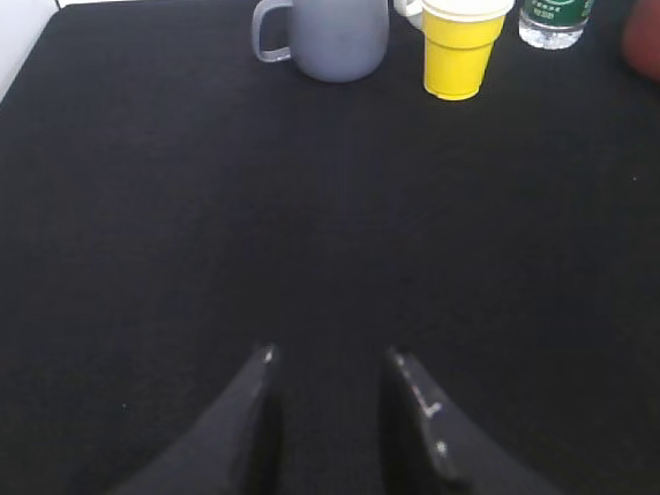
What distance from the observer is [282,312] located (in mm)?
333

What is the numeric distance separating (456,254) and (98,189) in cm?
25.4

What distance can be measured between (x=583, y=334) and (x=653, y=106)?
0.239m

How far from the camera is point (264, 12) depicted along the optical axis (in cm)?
45.4

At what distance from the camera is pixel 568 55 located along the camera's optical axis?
50.8 cm

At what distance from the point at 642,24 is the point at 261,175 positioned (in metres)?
0.334

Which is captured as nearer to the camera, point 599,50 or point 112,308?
point 112,308

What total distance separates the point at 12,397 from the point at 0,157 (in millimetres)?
215

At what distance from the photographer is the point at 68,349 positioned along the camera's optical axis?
0.319m

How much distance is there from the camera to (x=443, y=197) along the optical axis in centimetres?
39.2

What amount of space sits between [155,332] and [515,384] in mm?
199

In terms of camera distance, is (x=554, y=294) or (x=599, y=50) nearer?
(x=554, y=294)

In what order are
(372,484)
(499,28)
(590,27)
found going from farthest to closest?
(590,27) → (499,28) → (372,484)

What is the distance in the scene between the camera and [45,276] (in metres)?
0.354

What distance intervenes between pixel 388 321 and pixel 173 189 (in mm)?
185

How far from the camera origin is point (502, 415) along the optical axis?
289 millimetres

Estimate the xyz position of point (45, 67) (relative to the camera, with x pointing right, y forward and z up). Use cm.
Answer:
(-26.1, 51.5, 16.5)

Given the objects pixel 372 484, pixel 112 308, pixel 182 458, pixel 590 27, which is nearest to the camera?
pixel 182 458

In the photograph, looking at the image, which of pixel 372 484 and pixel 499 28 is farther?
pixel 499 28

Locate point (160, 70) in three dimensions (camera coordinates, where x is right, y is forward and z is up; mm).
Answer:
(-152, 507, 159)

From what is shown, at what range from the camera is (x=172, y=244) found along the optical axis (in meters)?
0.369

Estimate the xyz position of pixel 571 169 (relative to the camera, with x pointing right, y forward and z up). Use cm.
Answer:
(17.1, 40.9, 5.6)

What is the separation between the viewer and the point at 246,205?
39.1 cm
